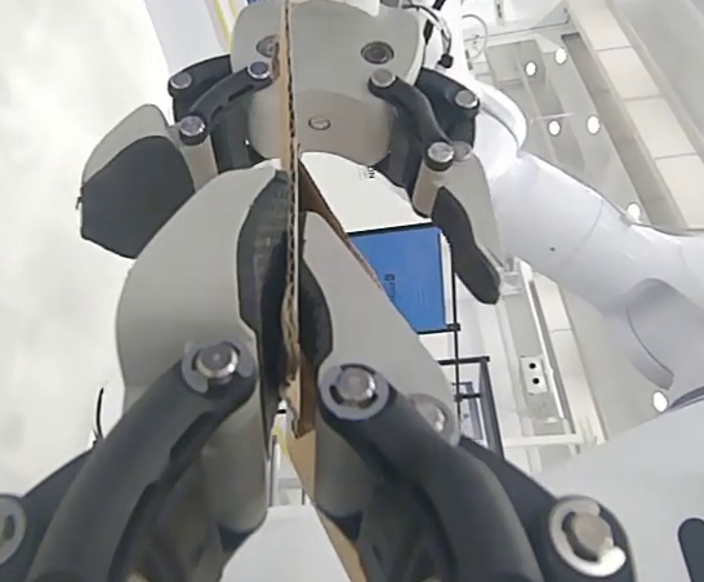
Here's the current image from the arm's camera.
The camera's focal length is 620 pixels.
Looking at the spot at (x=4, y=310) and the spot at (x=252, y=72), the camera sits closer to the spot at (x=252, y=72).
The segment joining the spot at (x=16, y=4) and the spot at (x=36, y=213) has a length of 13.7cm.
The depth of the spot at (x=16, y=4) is 36.0cm.
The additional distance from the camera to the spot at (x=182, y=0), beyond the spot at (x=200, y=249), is 243.9cm.
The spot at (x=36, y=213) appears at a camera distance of 38.0cm.
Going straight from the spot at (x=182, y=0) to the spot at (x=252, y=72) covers 272.8cm.
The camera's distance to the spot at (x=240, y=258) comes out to 11.0cm.
